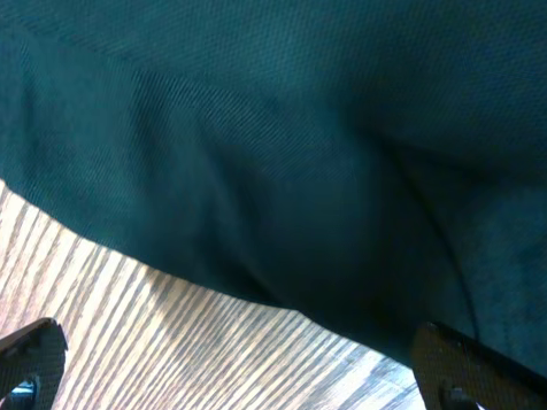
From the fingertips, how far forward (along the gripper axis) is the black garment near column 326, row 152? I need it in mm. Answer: The fingertips would draw level with the black garment near column 326, row 152 after a forward move of 21 mm.
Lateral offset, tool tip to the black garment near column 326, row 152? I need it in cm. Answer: The horizontal offset in the image from the tool tip to the black garment near column 326, row 152 is 2.3 cm right.
